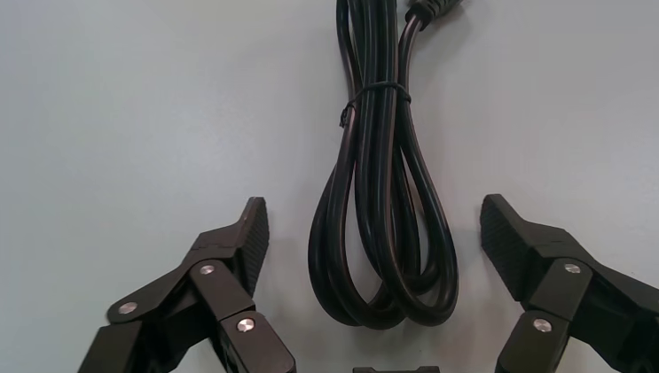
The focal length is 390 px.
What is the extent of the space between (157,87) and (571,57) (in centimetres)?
21.7

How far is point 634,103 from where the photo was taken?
0.168 m

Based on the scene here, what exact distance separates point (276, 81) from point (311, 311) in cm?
11.8

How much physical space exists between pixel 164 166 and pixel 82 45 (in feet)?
0.368

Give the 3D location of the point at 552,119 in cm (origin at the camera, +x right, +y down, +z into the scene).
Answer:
(10.2, -3.1, 17.2)

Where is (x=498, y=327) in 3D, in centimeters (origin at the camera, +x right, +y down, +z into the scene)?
(6.4, 5.3, 14.1)

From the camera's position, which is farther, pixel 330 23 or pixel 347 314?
pixel 330 23

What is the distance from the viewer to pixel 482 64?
0.628 feet

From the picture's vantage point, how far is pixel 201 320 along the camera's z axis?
0.359 feet

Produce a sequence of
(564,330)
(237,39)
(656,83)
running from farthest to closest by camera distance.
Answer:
(237,39), (656,83), (564,330)

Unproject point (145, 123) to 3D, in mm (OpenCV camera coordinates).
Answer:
(-97, -33, 208)

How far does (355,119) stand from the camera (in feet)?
0.472

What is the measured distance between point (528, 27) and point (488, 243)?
0.407 ft

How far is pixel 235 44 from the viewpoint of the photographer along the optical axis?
0.719 feet

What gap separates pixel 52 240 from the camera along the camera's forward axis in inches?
7.37

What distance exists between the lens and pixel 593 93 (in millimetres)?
174

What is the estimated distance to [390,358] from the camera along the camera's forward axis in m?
0.143

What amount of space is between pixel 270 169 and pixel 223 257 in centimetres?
7.0

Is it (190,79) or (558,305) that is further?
(190,79)

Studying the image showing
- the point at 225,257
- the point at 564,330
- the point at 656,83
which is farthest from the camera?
the point at 656,83

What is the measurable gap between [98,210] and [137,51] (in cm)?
10.0

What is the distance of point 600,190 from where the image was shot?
0.154m

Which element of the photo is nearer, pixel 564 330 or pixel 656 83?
pixel 564 330
